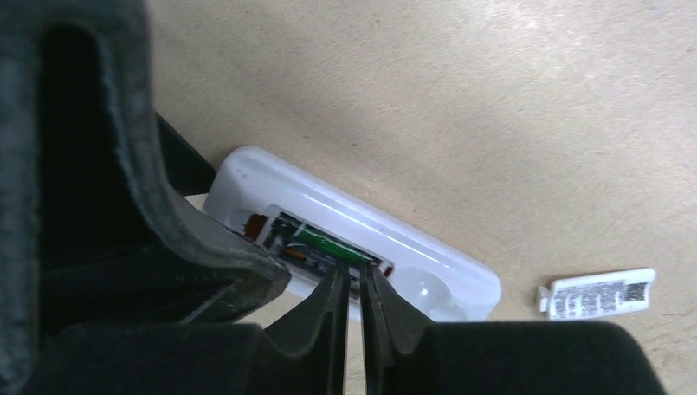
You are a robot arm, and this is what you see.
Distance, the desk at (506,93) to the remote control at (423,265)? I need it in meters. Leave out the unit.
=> 0.08
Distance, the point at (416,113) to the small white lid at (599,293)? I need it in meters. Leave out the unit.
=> 0.13
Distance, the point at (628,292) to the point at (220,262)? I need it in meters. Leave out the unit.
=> 0.20
